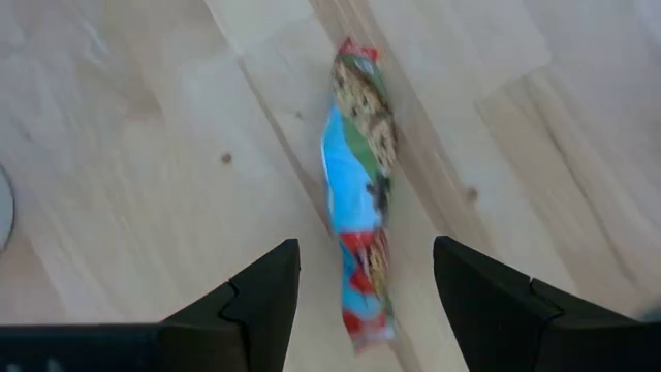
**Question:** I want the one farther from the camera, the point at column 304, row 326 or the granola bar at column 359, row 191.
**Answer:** The point at column 304, row 326.

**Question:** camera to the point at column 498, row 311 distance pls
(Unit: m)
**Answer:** About 0.071 meters.

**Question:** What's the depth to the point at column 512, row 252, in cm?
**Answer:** About 15.9 centimeters.

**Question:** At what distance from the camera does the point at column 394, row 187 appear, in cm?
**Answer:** About 16.3 centimeters.

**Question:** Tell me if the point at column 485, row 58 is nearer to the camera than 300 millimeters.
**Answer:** Yes.

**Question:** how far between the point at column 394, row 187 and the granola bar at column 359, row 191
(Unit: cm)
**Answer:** About 3.3 centimeters.

